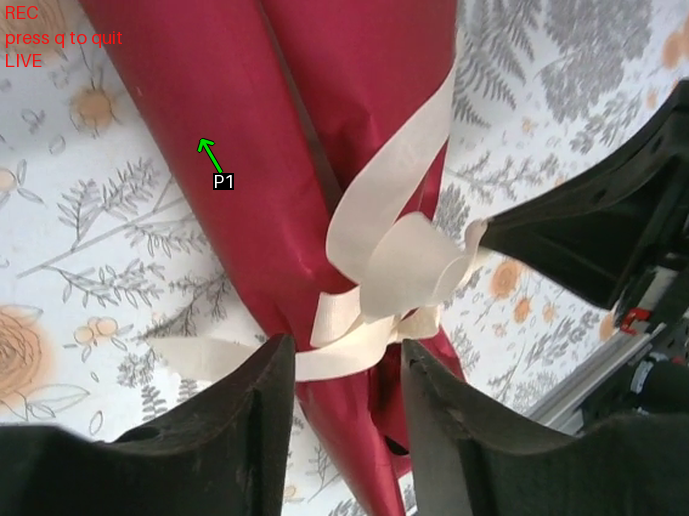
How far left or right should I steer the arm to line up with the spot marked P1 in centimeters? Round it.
Left 6 centimeters.
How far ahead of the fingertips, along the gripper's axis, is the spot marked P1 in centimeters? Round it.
About 9 centimeters.
